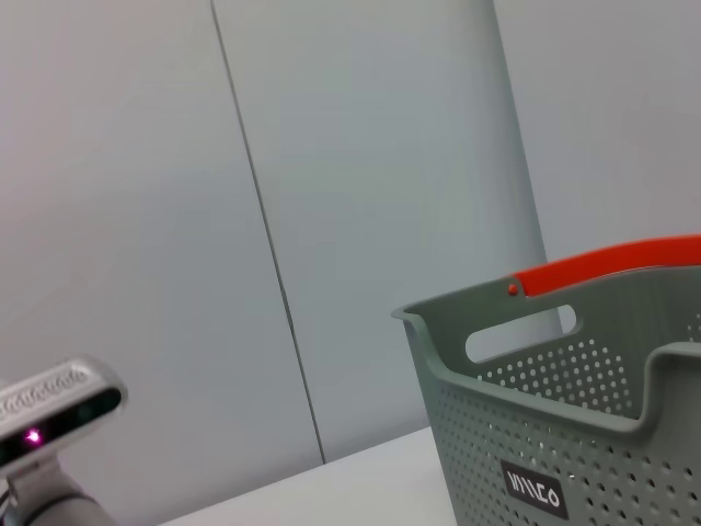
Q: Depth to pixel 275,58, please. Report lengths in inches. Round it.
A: 32 in
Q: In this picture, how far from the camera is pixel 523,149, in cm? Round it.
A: 91 cm
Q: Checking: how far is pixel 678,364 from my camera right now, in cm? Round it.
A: 25 cm
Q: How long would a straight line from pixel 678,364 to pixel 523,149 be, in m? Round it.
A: 0.69 m
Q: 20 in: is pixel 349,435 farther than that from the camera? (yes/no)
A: Yes
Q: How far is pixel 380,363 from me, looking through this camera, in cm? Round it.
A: 86 cm
